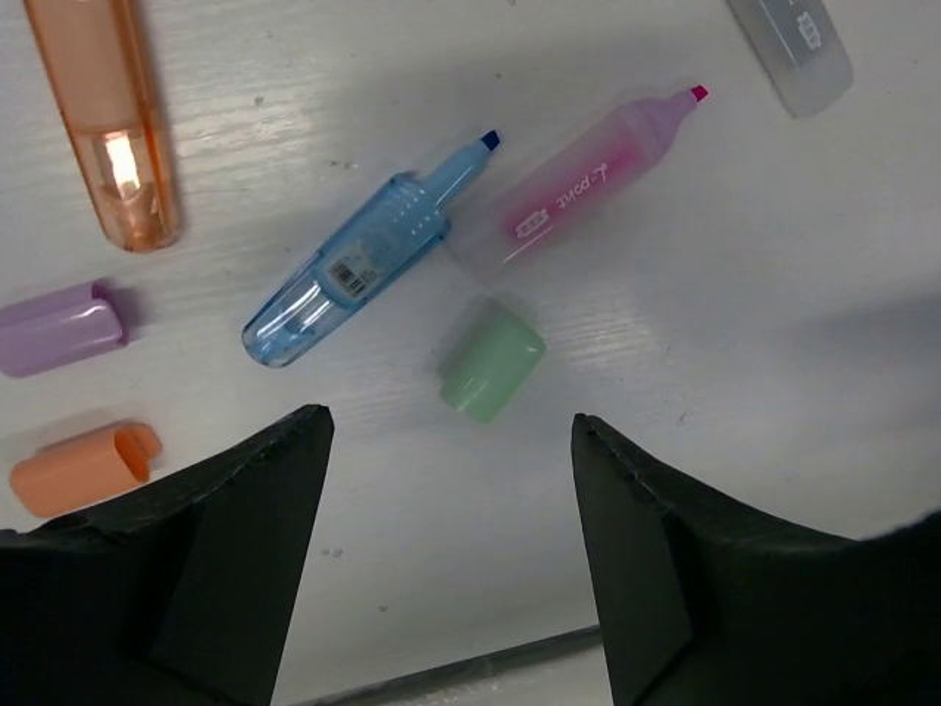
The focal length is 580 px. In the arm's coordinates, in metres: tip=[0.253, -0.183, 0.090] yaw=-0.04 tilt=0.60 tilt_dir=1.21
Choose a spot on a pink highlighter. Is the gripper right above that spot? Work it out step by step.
Pink highlighter: pixel (632, 140)
Spot straight below the gripper: (413, 340)
Gap right in the image ≈ 0.074 m
Gap up in the image ≈ 0.073 m
Image right, in the arm's axes = (cos(yaw), sin(yaw)) = (cos(-0.04), sin(-0.04)) = (0.999, -0.040)
Image up, in the arm's axes = (-sin(yaw), cos(yaw)) = (0.040, 0.999)
Move = gap right × image right + gap up × image up = 0.074 × (0.999, -0.040) + 0.073 × (0.040, 0.999) = (0.077, 0.070) m
Target = tip + move = (0.253, -0.183) + (0.077, 0.070) = (0.330, -0.113) m
Distance to move = √(0.077² + 0.070²) = 0.104 m
Lined up (within 0.02 m)? 0.104 ≥ 0.02, so no
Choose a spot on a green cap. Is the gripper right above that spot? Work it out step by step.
Green cap: pixel (505, 352)
Spot straight below the gripper: (413, 340)
Gap right in the image ≈ 0.031 m
Gap up in the image ≈ -0.001 m
Image right, in the arm's axes = (cos(yaw), sin(yaw)) = (cos(-0.04), sin(-0.04)) = (0.999, -0.040)
Image up, in the arm's axes = (-sin(yaw), cos(yaw)) = (0.040, 0.999)
Move = gap right × image right + gap up × image up = 0.031 × (0.999, -0.040) + (-0.001) × (0.040, 0.999) = (0.031, -0.002) m
Target = tip + move = (0.253, -0.183) + (0.031, -0.002) = (0.284, -0.185) m
Distance to move = √(0.031² + (-0.002)²) = 0.031 m
Lined up (within 0.02 m)? 0.031 ≥ 0.02, so no
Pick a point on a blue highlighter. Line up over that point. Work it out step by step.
Blue highlighter: pixel (400, 224)
Spot straight below the gripper: (413, 340)
Gap right in the image ≈ -0.006 m
Gap up in the image ≈ 0.045 m
Image right, in the arm's axes = (cos(yaw), sin(yaw)) = (cos(-0.04), sin(-0.04)) = (0.999, -0.040)
Image up, in the arm's axes = (-sin(yaw), cos(yaw)) = (0.040, 0.999)
Move = gap right × image right + gap up × image up = -0.006 × (0.999, -0.040) + 0.045 × (0.040, 0.999) = (-0.004, 0.045) m
Target = tip + move = (0.253, -0.183) + (-0.004, 0.045) = (0.249, -0.138) m
Distance to move = √((-0.004)² + 0.045²) = 0.045 m
Lined up before the move (within 0.02 m)? 0.045 ≥ 0.02, so no
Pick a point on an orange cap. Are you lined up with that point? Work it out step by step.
Orange cap: pixel (86, 469)
Spot straight below the gripper: (413, 340)
Gap right in the image ≈ -0.118 m
Gap up in the image ≈ -0.038 m
Image right, in the arm's axes = (cos(yaw), sin(yaw)) = (cos(-0.04), sin(-0.04)) = (0.999, -0.040)
Image up, in the arm's axes = (-sin(yaw), cos(yaw)) = (0.040, 0.999)
Move = gap right × image right + gap up × image up = -0.118 × (0.999, -0.040) + (-0.038) × (0.040, 0.999) = (-0.119, -0.033) m
Target = tip + move = (0.253, -0.183) + (-0.119, -0.033) = (0.134, -0.216) m
Distance to move = √((-0.119)² + (-0.033)²) = 0.123 m
Lined up (within 0.02 m)? 0.123 ≥ 0.02, so no
